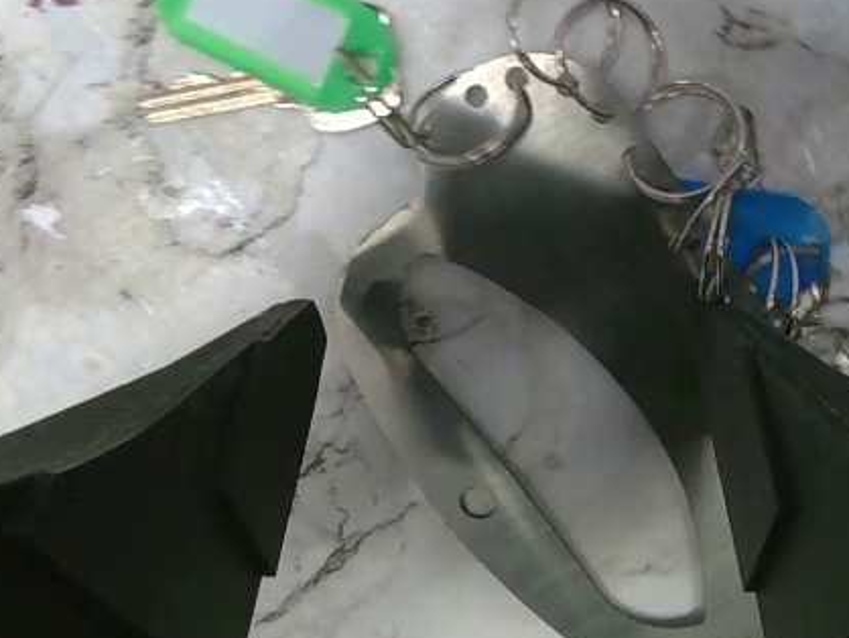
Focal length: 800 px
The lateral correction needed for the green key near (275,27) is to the left.
